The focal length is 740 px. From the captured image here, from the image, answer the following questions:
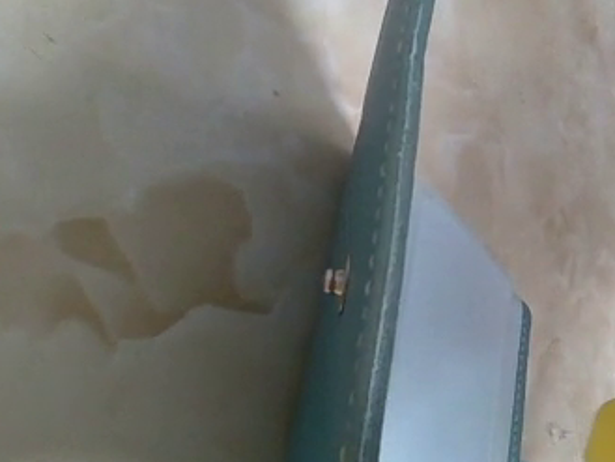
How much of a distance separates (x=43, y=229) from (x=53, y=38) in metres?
0.03

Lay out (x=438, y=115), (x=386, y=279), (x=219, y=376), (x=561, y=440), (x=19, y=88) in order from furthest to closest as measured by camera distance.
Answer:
1. (x=561, y=440)
2. (x=438, y=115)
3. (x=219, y=376)
4. (x=19, y=88)
5. (x=386, y=279)

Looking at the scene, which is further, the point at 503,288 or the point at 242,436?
the point at 503,288

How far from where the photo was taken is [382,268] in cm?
8.0

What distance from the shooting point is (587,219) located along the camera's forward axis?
0.27 meters

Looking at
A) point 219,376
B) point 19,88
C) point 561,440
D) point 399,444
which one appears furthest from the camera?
point 561,440

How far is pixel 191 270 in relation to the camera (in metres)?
0.13

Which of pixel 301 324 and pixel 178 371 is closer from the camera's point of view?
pixel 178 371

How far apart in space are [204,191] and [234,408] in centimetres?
4.0

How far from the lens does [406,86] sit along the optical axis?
9.2cm

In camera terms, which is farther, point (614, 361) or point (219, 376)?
point (614, 361)

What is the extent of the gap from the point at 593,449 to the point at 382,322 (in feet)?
0.28

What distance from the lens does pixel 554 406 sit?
0.23m

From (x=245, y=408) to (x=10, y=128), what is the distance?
64 millimetres

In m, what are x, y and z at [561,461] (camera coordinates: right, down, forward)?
(0.084, 0.076, 0.235)

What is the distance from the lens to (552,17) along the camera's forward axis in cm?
25.6

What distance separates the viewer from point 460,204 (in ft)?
0.66

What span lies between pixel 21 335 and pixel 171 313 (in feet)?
0.09

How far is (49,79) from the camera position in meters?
0.11

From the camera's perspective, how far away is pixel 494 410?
7.92 inches

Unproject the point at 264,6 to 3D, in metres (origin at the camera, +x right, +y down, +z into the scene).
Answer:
(-0.009, -0.045, 0.150)

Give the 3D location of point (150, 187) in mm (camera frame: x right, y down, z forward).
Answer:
(-26, -7, 126)
